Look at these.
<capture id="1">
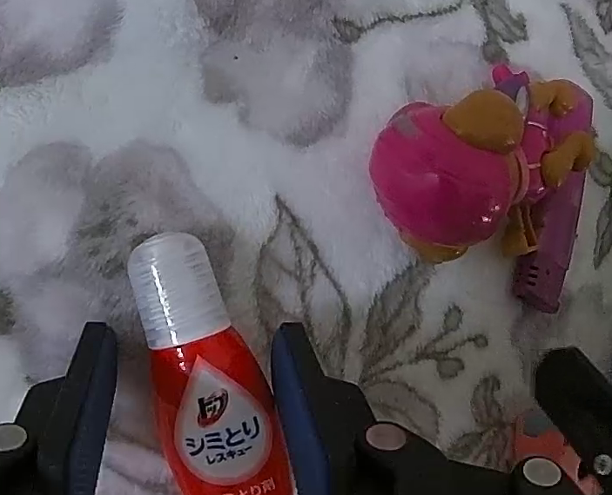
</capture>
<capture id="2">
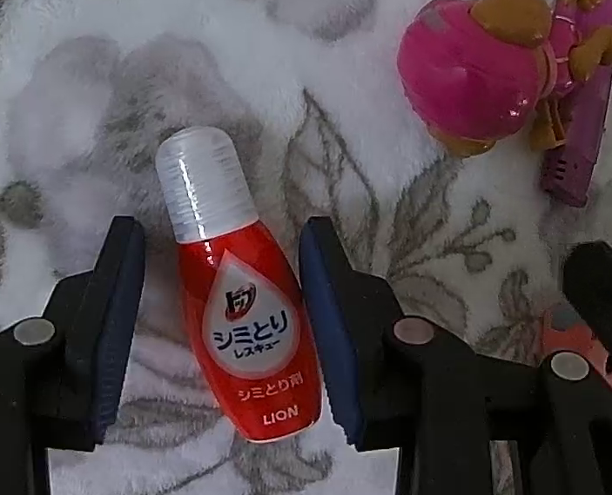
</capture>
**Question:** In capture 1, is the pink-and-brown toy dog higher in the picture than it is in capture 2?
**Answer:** no

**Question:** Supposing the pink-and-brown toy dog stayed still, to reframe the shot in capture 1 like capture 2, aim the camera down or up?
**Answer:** down

